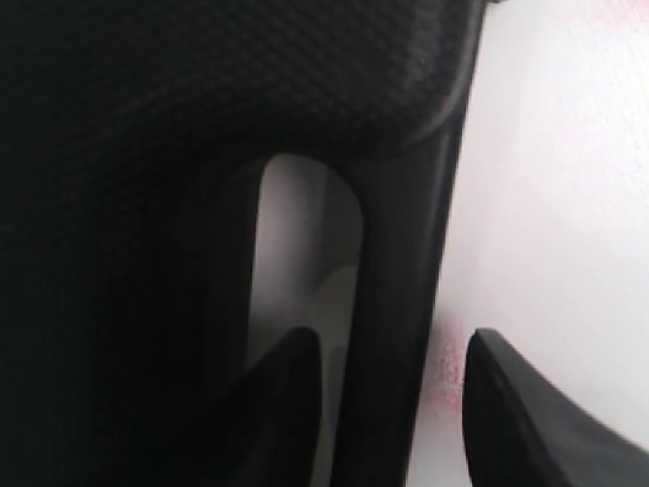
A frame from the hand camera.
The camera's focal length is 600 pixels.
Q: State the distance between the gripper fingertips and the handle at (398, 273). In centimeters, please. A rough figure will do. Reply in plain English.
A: 3 cm away.
